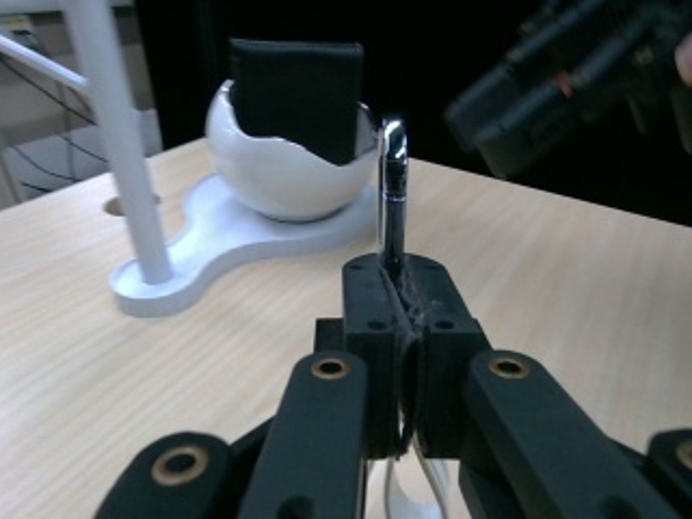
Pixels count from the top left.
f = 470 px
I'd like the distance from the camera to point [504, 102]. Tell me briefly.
23.2 cm.

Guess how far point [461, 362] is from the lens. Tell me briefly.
Maybe 7.9 cm.

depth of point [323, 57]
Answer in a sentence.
It's about 34.2 cm away.

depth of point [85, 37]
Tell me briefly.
22.9 cm, roughly.

